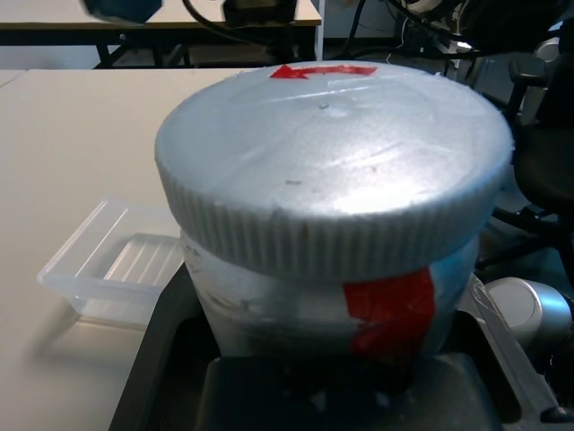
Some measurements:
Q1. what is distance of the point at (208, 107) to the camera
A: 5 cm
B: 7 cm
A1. B: 7 cm

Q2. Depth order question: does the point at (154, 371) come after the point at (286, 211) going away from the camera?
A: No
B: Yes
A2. B: Yes

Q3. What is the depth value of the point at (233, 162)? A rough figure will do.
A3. 6 cm

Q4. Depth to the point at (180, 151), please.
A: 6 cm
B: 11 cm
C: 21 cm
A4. A: 6 cm

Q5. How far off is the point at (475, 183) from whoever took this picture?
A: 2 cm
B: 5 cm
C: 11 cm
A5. B: 5 cm

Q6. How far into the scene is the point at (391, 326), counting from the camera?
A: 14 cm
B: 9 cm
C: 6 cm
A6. C: 6 cm

